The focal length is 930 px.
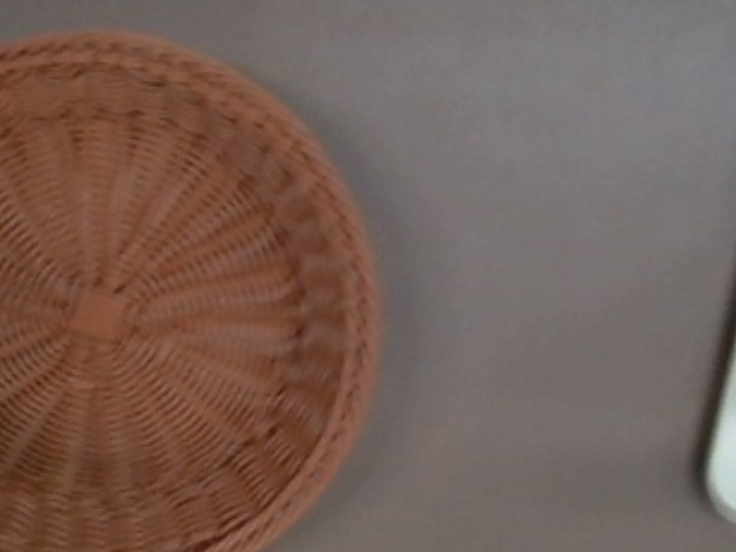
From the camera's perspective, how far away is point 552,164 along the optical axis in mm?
536

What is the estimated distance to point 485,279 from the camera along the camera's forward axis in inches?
21.24

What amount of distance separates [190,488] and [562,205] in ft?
0.857

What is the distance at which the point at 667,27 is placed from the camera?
0.534 metres

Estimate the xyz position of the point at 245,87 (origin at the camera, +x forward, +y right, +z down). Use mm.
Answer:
(449, -60, -90)

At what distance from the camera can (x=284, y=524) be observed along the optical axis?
0.486m

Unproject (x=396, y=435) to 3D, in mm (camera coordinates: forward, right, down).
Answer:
(545, 15, 93)

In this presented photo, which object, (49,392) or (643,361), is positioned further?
(643,361)

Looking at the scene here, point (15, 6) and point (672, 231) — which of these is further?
point (672, 231)

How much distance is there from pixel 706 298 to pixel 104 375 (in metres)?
0.344

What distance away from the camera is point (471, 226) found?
0.534m

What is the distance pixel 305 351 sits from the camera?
50.9 centimetres

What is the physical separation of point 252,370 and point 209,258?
0.068 m

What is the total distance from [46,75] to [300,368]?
0.203 m

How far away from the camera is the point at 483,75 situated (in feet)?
1.716

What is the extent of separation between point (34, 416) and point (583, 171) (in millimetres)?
335

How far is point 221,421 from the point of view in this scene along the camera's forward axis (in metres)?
0.516

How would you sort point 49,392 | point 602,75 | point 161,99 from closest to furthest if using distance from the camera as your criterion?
point 161,99 → point 49,392 → point 602,75

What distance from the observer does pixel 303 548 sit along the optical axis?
1.794ft

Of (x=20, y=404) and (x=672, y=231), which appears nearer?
(x=20, y=404)

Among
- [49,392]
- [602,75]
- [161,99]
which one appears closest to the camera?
[161,99]

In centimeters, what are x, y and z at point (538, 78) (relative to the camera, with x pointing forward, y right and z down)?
(52.8, 9.0, -10.6)

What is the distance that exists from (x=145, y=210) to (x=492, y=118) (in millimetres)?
196
